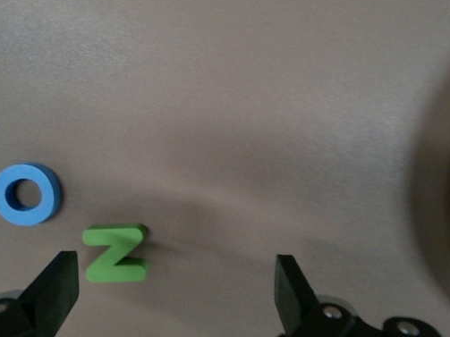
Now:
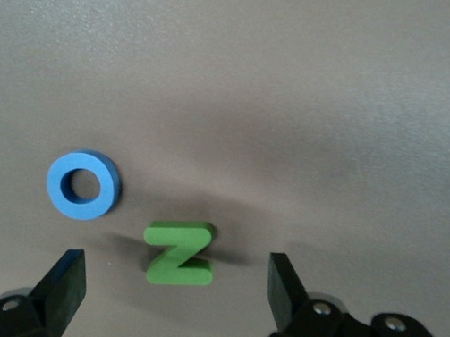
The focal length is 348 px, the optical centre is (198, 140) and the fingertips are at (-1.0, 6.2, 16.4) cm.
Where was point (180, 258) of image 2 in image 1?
[115, 257]
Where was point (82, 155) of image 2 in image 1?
[26, 167]
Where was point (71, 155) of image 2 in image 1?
[15, 167]
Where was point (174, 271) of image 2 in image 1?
[111, 269]
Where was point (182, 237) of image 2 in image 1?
[116, 237]
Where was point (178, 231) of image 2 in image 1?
[113, 232]
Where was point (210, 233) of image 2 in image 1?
[142, 233]
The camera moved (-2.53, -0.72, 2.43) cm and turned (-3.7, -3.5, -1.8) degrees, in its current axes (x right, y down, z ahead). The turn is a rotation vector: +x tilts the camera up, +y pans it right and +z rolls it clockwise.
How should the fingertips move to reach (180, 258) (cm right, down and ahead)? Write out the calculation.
In image 1: (115, 257)
Lens distortion: small
With the camera's turn undone = (115, 257) rotated by (3.7, 3.5, 1.8) degrees = (135, 229)
Disparity in x = 135 - 180 = -45 px
Pixels from centre = 135 - 198 = -63 px
Depth = (focal length × move right - pixels from centre × move ahead) / disparity = (348 × (-2.53) - (-63) × 2.43) / (-45) = (-880.44 - (-153.09)) / (-45) = -727.35 / (-45) = 16.2 cm
Right of the camera = (x - centre x) × depth / focal length = (180 - 198) × 16.2 / 348 = -0.8 cm
Down from the camera = (y - centre y) × depth / focal length = (258 - 140) × 16.2 / 348 = 5.5 cm
From the fingertips = (right, down, depth) - fingertips = (-0.8, 5.5, 16.2) - (-1.0, 6.2, 16.4) = (0.2, -0.7, -0.2) cm
Would the fingertips close on that exact spot? yes
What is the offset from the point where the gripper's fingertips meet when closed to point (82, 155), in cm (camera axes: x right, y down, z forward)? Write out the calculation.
In image 1: (26, 167)
Lens distortion: small, but there's too little parallax to triangulate reliably
Estimated depth ≈ 15.6 cm
Right of the camera = (x - centre x) × depth / focal length = (82 - 198) × 15.6 / 348 = -5.2 cm
Down from the camera = (y - centre y) × depth / focal length = (155 - 140) × 15.6 / 348 = 0.7 cm
From the fingertips = (right, down, depth) - fingertips = (-5.2, 0.7, 15.6) - (-1.0, 6.2, 16.4) = (-4.2, -5.5, -0.8) cm
Would the fingertips close on that exact spot? no
